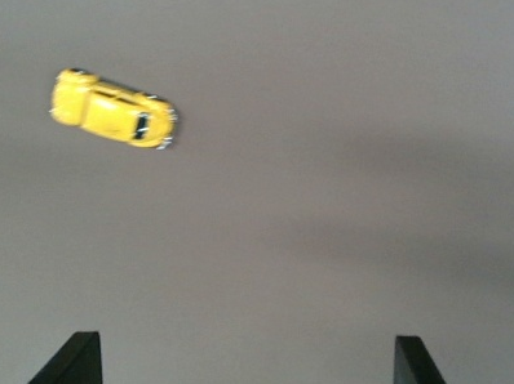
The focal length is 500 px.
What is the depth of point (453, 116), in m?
0.448
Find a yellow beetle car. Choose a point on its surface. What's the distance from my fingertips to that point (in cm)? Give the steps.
Where the fingertips would meet: pixel (251, 345), depth ≈ 16.4 cm
Yellow beetle car: pixel (115, 108), depth ≈ 42.5 cm
Ahead = object depth − fingertip depth = 42.5 − 16.4 = 26.1 cm
Right of the fingertips ≈ -13.3 cm
Down from the fingertips ≈ -10.7 cm
Straight-line distance = √(ahead² + right² + down²) = √(26.1² + (-13.3)² + (-10.7)²) = 31.2 cm
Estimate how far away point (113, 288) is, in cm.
51.1
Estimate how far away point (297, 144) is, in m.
0.461
